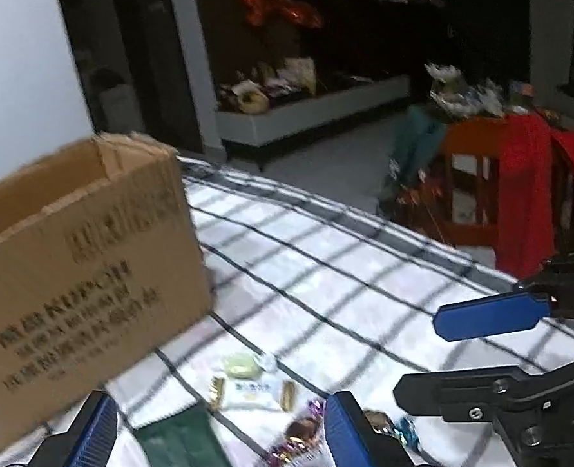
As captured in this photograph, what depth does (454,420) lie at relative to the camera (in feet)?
0.386

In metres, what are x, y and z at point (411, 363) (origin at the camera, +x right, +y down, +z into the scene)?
(0.095, 0.092, 0.275)

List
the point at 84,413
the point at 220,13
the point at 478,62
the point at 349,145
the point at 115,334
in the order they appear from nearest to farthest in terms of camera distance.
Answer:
the point at 84,413
the point at 115,334
the point at 220,13
the point at 349,145
the point at 478,62

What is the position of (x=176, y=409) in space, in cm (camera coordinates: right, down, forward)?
(-7.5, 12.2, 24.9)

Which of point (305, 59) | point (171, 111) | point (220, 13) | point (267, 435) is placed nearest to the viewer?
point (267, 435)

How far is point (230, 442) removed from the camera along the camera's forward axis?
0.227m

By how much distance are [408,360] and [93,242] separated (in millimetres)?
236

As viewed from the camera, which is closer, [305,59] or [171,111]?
[305,59]

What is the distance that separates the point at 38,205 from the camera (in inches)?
12.35

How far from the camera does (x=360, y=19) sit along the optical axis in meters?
2.977

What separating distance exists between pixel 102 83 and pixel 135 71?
331mm

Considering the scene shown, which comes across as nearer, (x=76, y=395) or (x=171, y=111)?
(x=76, y=395)

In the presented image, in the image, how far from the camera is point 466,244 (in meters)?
0.626

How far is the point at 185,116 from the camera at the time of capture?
2.897 m

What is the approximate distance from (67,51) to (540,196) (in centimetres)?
140.2

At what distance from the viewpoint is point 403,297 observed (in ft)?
1.102

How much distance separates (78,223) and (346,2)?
3.285 meters

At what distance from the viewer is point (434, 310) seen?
320 millimetres

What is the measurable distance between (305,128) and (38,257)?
2534 mm

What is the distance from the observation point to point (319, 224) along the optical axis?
0.449 m

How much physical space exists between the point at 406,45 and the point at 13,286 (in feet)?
13.017

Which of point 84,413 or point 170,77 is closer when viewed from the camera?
point 84,413

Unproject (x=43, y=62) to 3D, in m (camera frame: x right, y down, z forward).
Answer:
(-0.784, -0.624, 1.077)
